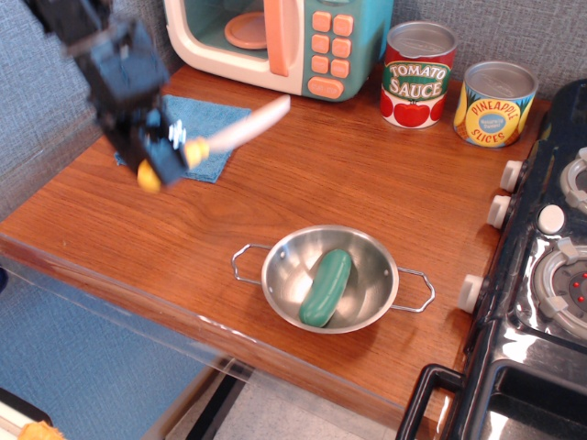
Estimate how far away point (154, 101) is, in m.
0.358
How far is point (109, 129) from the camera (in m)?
0.405
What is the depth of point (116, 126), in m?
0.407
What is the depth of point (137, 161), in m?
0.424
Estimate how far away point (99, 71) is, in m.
0.361
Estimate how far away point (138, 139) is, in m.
0.380
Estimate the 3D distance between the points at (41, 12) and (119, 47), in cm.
5.1
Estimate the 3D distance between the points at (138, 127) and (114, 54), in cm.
4.9
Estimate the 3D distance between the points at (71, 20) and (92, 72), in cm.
3.4
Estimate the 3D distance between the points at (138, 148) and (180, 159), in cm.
4.1
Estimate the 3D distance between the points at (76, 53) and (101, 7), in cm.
3.5
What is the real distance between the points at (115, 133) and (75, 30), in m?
0.080
